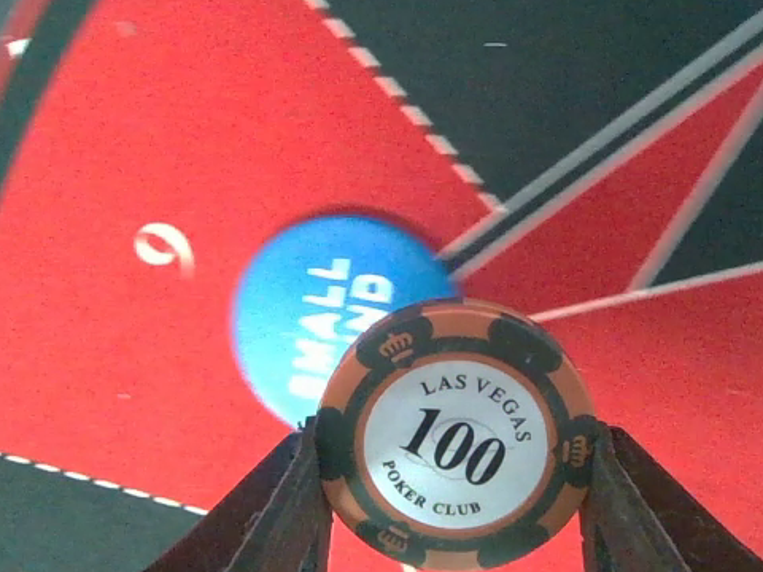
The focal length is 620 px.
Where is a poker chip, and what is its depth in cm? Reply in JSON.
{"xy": [458, 425], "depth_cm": 8.3}
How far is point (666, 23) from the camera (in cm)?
11.4
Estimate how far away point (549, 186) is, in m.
0.121
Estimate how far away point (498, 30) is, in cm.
11.8
